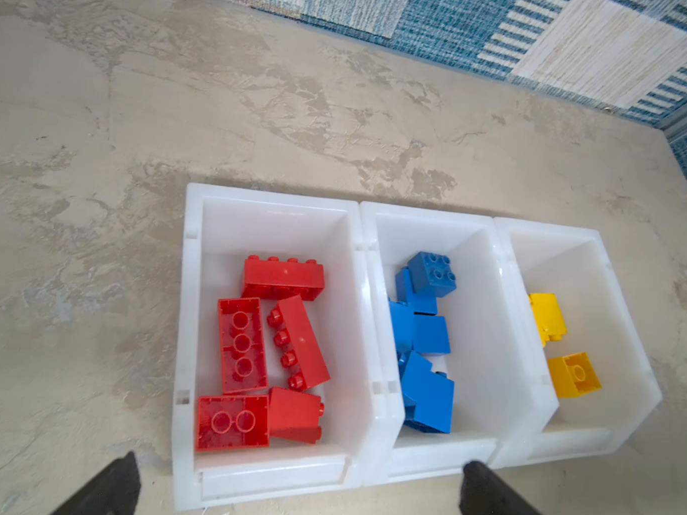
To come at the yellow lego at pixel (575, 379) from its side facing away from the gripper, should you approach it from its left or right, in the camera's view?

right

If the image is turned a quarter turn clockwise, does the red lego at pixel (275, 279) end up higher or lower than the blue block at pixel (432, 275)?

higher

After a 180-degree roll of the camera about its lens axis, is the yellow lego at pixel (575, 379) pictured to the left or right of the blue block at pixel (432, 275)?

left

